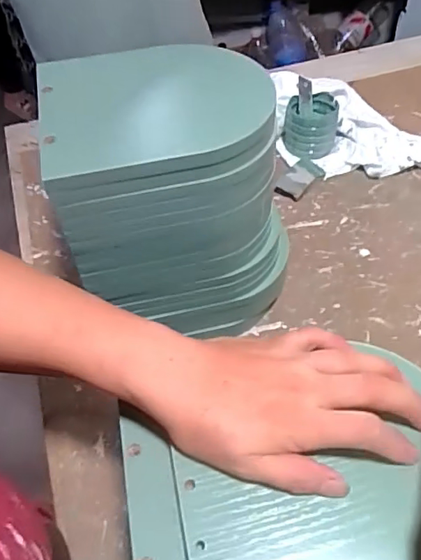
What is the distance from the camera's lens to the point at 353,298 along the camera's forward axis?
21.72 inches

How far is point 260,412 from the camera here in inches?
11.11

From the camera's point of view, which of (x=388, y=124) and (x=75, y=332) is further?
(x=388, y=124)

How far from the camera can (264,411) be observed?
283 millimetres

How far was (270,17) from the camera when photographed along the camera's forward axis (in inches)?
62.38

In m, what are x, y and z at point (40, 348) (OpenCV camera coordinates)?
(-0.098, 0.039, 0.307)

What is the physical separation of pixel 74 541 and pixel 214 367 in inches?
8.88

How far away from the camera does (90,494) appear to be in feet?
1.455

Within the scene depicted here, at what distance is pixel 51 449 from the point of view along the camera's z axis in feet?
1.540

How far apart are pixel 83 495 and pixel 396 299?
1.168 ft

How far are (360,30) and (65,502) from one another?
1.681m

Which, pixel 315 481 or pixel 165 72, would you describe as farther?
pixel 165 72

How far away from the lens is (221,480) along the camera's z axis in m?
0.298

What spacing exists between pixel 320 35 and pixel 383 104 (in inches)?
42.79

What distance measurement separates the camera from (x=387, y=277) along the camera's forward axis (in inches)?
22.29

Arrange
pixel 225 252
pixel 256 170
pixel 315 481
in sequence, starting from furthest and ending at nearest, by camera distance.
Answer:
pixel 225 252 → pixel 256 170 → pixel 315 481

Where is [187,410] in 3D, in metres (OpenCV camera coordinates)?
(-0.012, 0.072, 0.289)

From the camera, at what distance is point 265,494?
292 millimetres

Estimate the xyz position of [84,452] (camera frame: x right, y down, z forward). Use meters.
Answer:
(-0.109, 0.150, 0.464)

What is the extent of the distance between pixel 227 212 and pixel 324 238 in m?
0.245

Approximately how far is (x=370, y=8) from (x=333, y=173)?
4.242 feet

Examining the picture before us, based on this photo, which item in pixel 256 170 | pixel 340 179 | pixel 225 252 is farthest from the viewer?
pixel 340 179
